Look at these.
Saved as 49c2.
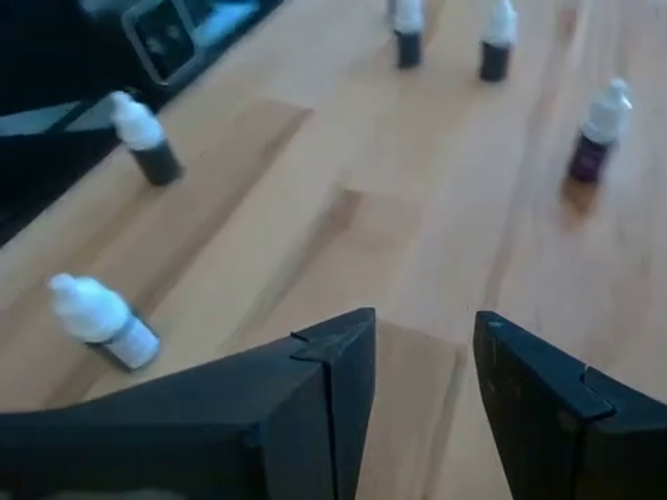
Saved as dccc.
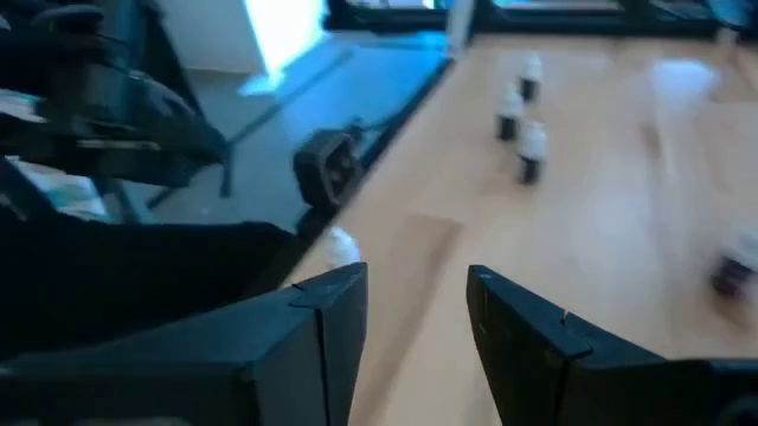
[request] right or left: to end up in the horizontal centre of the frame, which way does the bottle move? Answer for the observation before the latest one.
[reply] right
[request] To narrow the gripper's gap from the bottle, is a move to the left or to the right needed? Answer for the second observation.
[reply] right
